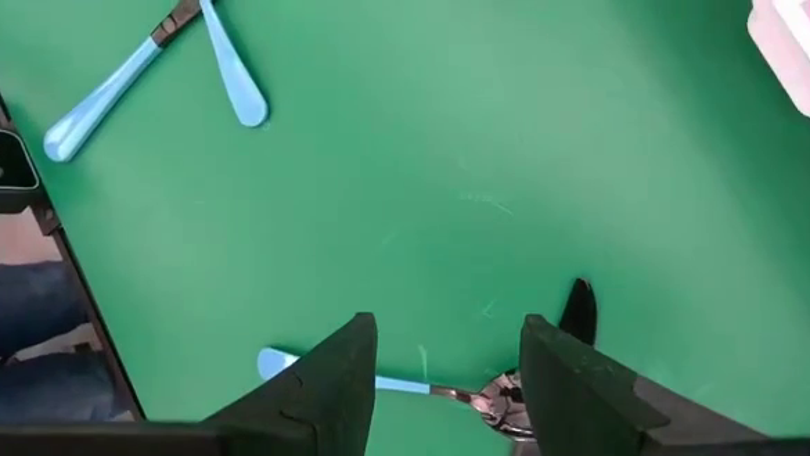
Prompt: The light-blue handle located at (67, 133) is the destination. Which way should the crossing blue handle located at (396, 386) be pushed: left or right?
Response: left

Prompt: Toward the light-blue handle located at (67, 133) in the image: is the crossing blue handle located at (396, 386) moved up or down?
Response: up

